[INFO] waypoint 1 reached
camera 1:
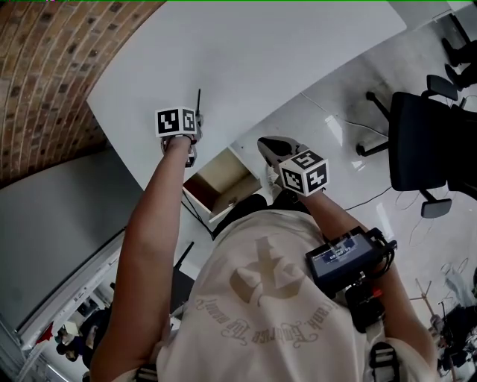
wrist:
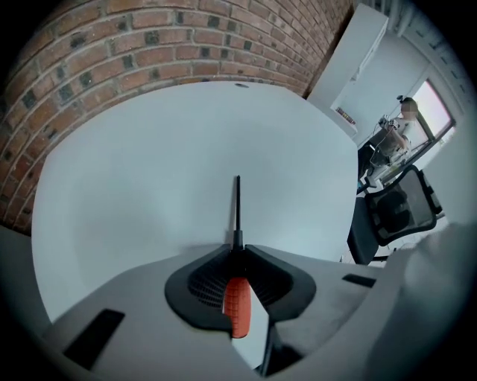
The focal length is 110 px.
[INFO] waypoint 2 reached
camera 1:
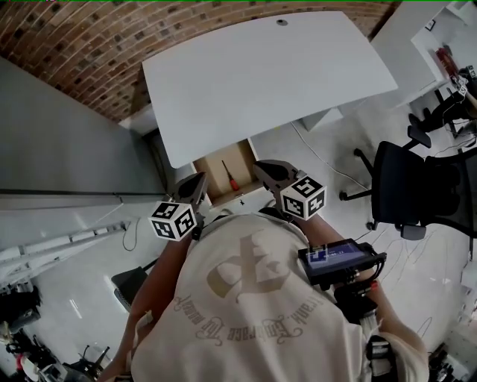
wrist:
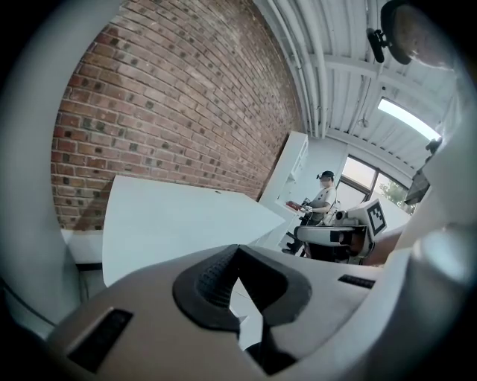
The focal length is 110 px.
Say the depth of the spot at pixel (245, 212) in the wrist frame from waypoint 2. Around 0.799 m.
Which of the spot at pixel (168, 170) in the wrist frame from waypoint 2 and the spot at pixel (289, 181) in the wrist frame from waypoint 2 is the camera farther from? The more distant is the spot at pixel (289, 181) in the wrist frame from waypoint 2.
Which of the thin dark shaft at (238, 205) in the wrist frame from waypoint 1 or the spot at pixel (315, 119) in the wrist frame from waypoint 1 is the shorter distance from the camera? The thin dark shaft at (238, 205) in the wrist frame from waypoint 1, it seems.
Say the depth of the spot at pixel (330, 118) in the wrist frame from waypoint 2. About 1.882 m from the camera.
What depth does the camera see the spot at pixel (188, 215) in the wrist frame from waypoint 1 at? I'd estimate 0.113 m.
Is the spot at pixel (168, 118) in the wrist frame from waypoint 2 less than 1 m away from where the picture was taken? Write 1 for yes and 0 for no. 1
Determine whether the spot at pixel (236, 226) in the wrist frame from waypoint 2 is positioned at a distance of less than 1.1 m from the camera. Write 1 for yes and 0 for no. 1
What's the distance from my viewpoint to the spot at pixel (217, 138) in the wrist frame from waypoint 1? The depth is 0.177 m.
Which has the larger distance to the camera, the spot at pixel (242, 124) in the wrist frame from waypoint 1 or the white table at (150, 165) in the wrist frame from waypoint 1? The spot at pixel (242, 124) in the wrist frame from waypoint 1 is farther.
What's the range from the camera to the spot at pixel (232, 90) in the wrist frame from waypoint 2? Its depth is about 0.696 m.
